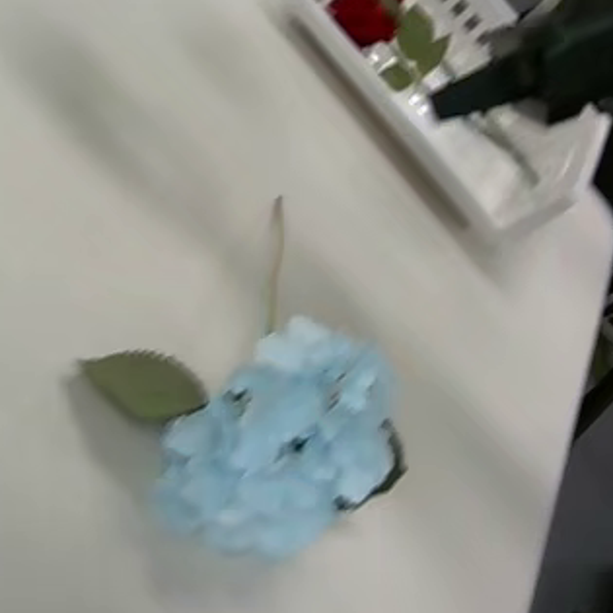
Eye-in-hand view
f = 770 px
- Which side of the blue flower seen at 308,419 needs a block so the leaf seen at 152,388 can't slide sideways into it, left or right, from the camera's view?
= left
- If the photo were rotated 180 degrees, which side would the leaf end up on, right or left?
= right
